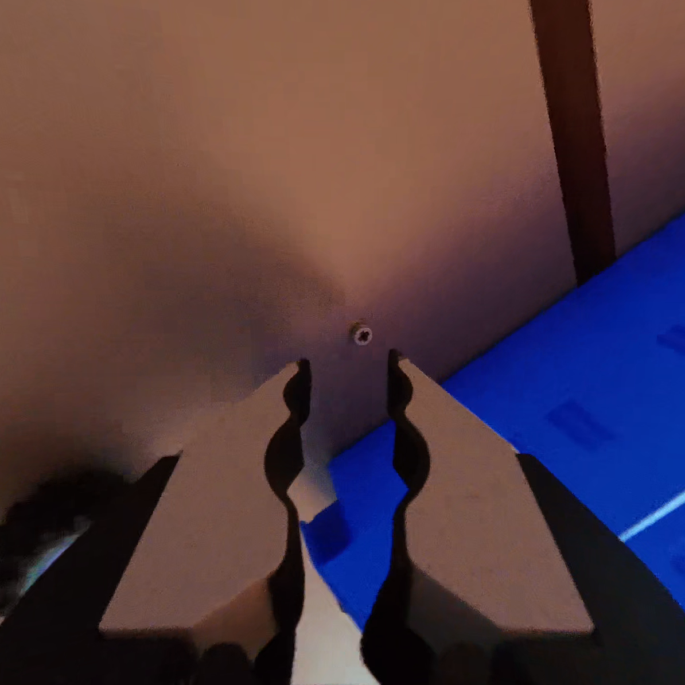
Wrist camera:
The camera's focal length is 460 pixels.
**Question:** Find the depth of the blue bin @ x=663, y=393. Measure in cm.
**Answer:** 14.3cm

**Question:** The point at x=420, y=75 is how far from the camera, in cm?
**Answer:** 15.3cm

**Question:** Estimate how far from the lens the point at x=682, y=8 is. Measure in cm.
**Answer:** 17.2cm

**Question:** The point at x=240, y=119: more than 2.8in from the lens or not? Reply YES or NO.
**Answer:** YES

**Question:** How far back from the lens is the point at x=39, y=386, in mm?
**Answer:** 152mm

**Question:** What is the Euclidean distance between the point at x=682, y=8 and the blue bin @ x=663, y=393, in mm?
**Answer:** 131mm

